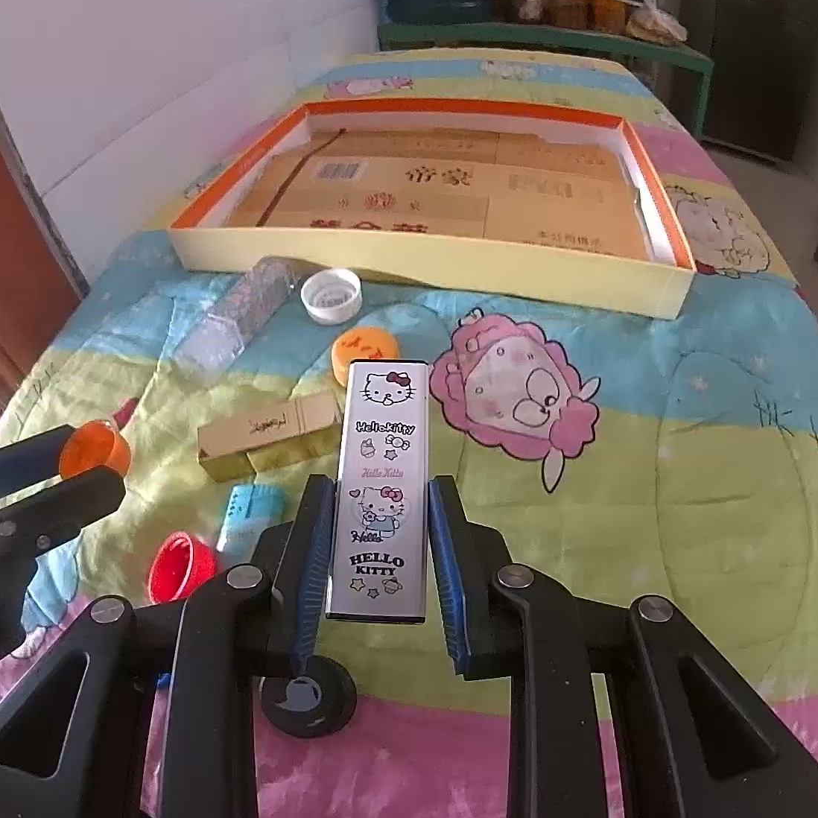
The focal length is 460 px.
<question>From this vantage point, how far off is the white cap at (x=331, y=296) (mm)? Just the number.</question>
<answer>235</answer>
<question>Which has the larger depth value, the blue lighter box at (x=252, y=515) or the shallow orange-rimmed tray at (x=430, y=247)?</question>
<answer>shallow orange-rimmed tray</answer>
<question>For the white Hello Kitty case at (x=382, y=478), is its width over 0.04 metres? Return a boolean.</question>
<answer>false</answer>
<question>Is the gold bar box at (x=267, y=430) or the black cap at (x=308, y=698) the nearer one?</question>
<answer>black cap</answer>
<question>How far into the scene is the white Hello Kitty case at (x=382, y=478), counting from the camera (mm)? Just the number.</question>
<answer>121</answer>
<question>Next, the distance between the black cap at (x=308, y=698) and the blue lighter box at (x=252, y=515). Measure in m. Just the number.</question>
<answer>0.07</answer>
